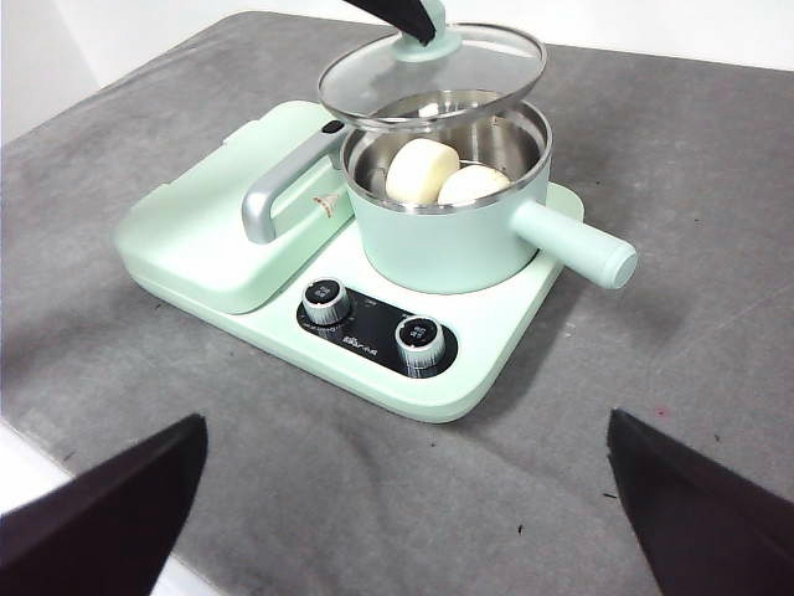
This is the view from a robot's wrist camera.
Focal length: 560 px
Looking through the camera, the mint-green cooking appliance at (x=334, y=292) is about 16.4 inches away.
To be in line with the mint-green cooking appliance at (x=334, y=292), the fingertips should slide 2.1 inches left.
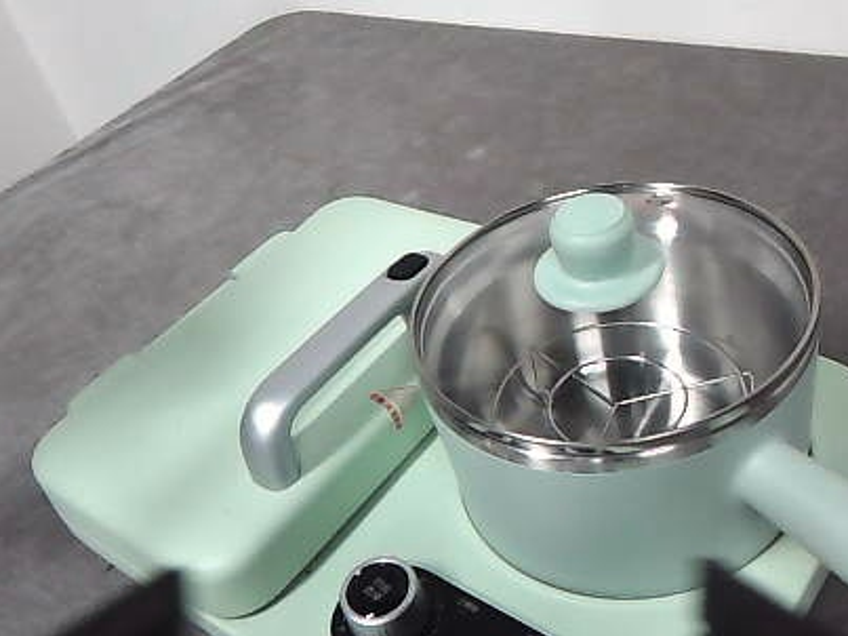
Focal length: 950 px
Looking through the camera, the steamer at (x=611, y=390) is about 15.2 inches away.
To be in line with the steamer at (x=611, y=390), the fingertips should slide 2.8 inches right.
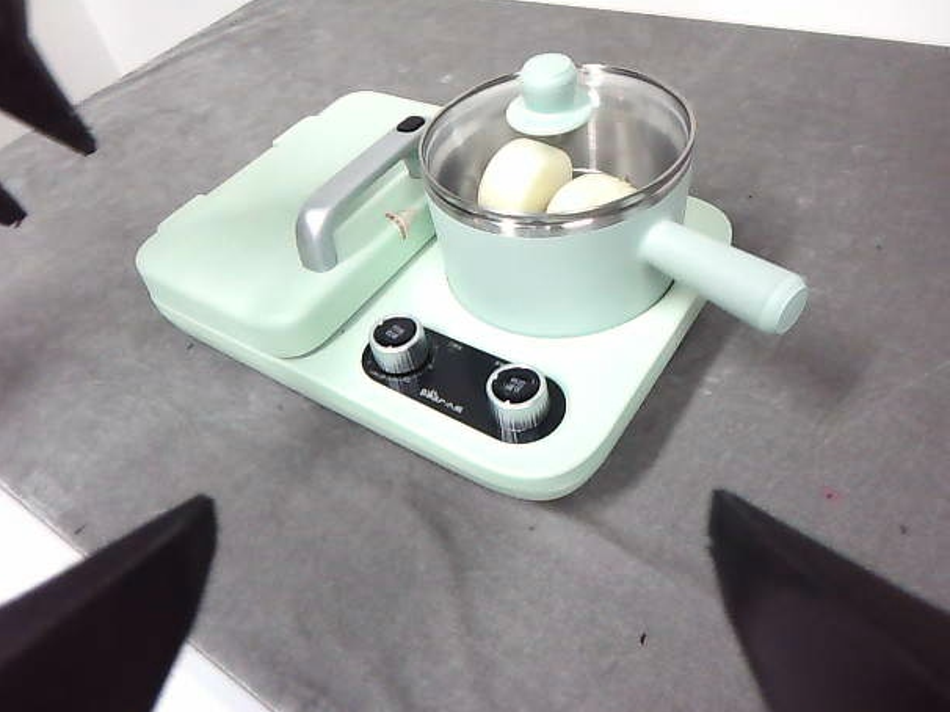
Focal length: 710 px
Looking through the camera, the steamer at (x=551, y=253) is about 14.7 inches away.
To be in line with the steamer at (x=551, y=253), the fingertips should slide 1.9 inches right.
